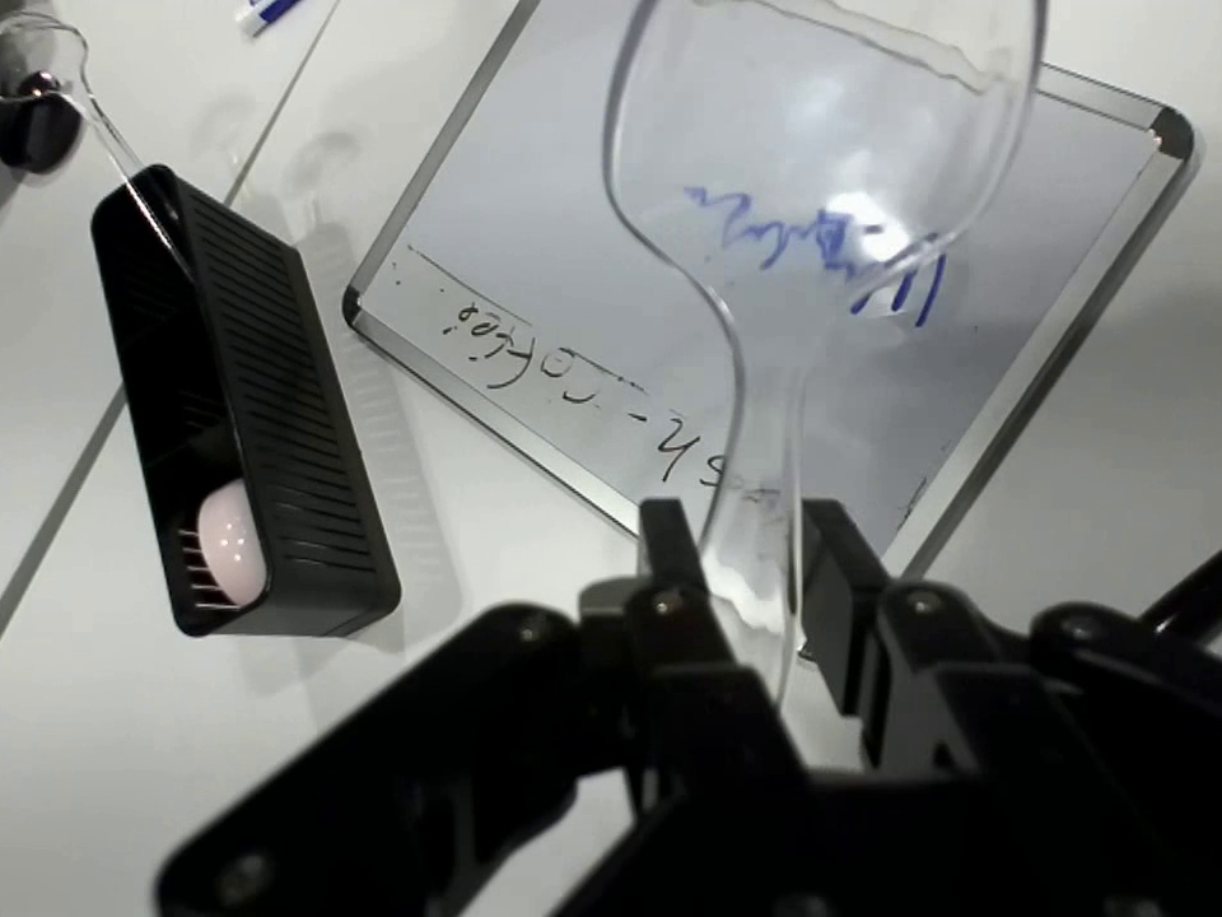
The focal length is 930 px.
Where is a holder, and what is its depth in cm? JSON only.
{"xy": [236, 405], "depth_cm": 45.7}
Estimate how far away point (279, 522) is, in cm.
44.1
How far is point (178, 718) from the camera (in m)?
0.559
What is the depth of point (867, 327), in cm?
42.3
